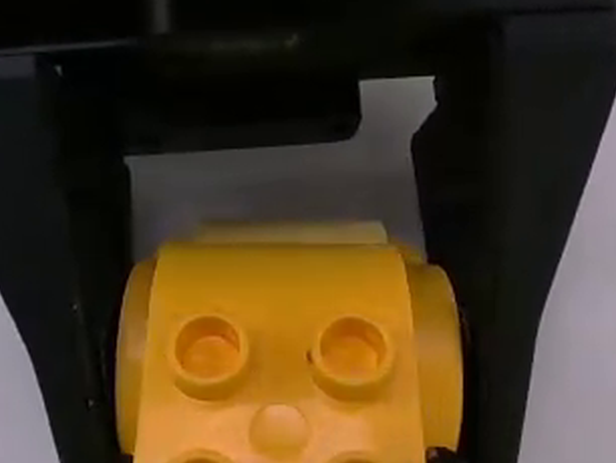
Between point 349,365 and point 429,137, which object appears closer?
point 349,365

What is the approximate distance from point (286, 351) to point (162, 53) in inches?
1.86

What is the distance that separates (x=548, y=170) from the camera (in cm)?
11.4

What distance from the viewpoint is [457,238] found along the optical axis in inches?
5.31

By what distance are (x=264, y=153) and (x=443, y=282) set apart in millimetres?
83

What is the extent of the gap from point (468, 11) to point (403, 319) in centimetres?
4.4

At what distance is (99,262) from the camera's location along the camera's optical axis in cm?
12.4

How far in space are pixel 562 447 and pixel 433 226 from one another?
48 mm

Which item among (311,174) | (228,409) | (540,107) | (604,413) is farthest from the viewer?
(311,174)

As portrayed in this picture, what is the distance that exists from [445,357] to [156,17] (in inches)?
2.34

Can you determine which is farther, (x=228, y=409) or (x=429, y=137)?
(x=429, y=137)

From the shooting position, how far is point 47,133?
10.8cm

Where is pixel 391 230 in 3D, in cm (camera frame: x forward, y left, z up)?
(17.6, -1.8, 0.0)

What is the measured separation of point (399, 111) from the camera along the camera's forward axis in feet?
0.637

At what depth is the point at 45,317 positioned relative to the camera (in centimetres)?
11.4

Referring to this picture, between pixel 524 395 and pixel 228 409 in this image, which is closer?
pixel 228 409

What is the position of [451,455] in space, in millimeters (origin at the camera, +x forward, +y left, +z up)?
(90, -16, -25)

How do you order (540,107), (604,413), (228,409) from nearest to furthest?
(228,409) < (540,107) < (604,413)

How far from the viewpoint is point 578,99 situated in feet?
0.365

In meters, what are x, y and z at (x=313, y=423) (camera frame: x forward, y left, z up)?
(0.089, 0.000, -0.021)

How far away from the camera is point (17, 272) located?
11.2 centimetres

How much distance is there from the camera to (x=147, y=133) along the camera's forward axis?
0.142 meters
